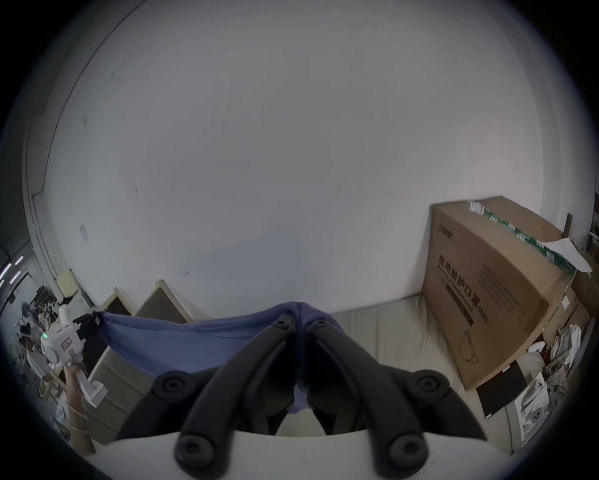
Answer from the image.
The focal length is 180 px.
**Question:** Seen from the camera, which is farther off, point (243, 261) or point (378, 209)?
**Answer:** point (243, 261)

**Question:** Seen from the camera, which is farther off, point (363, 271) or point (424, 202)?
**Answer:** point (363, 271)

**Question:** Seen from the camera, which is farther off, point (427, 149) or point (438, 291)?
**Answer:** point (438, 291)

**Question:** Measure point (363, 271) to point (427, 149), straight line. Use cm. Just the number.
**Answer:** 59.8

**Question:** If I'm looking through this camera, how far away is point (411, 166), in cm? Just the number.
**Answer:** 55.9

**Question:** What's the distance between point (378, 209) and point (424, 202), in cm? Just the number.
**Answer:** 22.3

